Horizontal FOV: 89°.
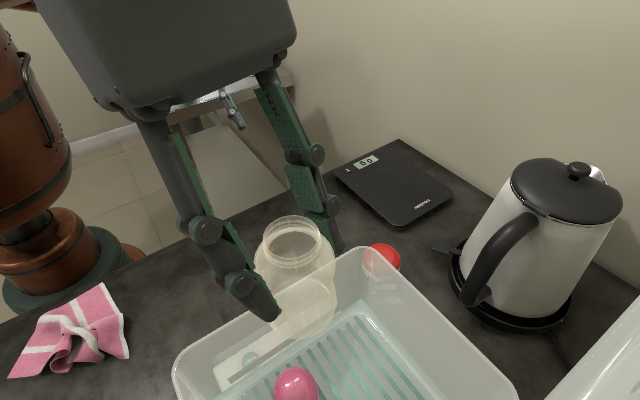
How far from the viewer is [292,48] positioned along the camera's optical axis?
114.1 cm

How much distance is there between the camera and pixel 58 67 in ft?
6.760

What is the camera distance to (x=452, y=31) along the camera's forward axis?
61.9 centimetres

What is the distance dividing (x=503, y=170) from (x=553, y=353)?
0.333 m

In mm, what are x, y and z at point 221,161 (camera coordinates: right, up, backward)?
(-578, 226, -1934)

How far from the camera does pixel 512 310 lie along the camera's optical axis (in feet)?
1.559

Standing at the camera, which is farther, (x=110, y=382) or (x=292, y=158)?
(x=110, y=382)

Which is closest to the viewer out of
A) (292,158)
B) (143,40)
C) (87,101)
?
(143,40)

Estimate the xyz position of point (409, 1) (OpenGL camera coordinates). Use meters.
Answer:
(0.182, 0.403, -0.670)

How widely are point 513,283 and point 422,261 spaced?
6.45 inches

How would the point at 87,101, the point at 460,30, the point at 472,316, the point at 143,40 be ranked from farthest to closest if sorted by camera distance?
the point at 87,101
the point at 460,30
the point at 472,316
the point at 143,40

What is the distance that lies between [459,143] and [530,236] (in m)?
0.356

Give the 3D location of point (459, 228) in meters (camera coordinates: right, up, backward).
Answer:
(0.272, -0.056, -0.644)

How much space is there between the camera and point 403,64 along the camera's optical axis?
753mm

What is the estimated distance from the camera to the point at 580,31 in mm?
459

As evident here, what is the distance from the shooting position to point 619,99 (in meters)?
0.455

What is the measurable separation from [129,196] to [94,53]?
2217mm

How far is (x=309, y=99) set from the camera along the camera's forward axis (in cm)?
119.2

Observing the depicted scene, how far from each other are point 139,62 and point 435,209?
642 millimetres

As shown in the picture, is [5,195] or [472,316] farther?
[5,195]

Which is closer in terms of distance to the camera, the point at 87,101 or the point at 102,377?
the point at 102,377

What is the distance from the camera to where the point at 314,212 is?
9.45 inches

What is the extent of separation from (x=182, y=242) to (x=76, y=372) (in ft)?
0.824
